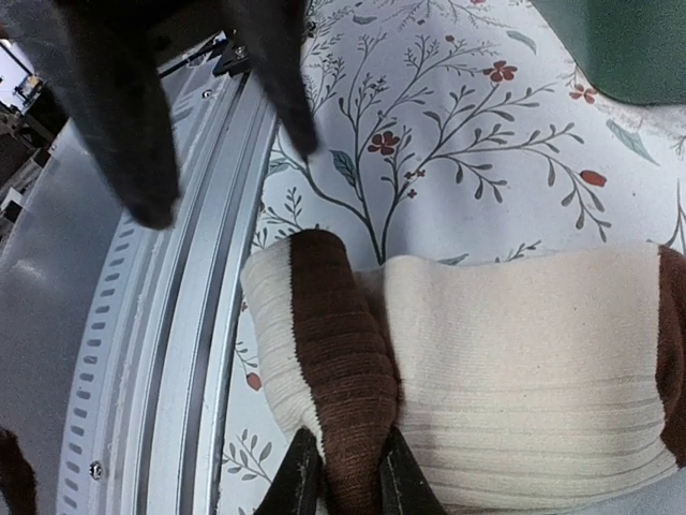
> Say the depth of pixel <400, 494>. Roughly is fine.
roughly 6 cm
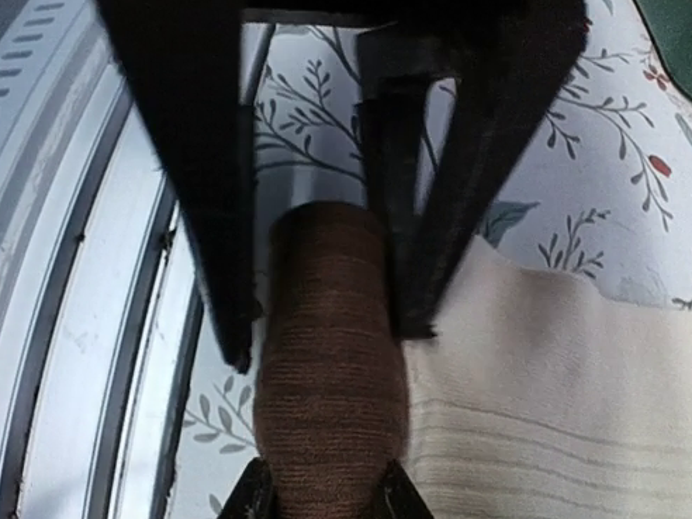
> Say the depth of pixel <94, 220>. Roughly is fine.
roughly 13 cm
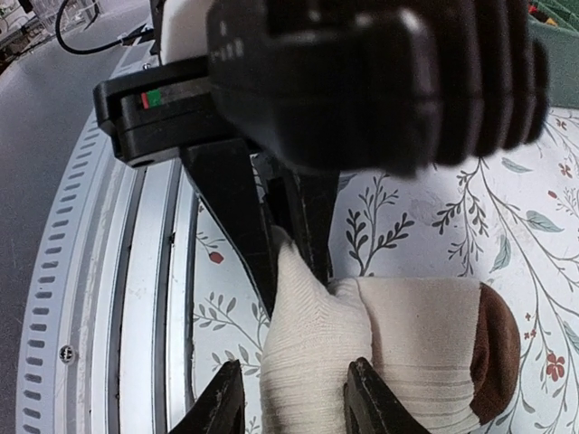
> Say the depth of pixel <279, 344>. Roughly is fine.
roughly 10 cm
